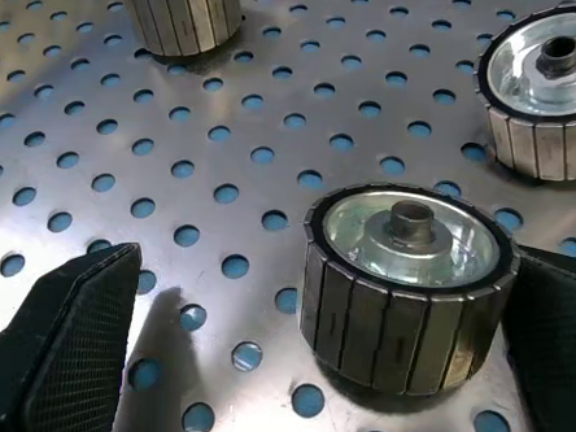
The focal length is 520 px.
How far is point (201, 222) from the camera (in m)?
0.12
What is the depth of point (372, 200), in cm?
9.4
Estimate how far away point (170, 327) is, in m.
0.11
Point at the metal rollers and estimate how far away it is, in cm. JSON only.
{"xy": [406, 284], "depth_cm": 7.8}
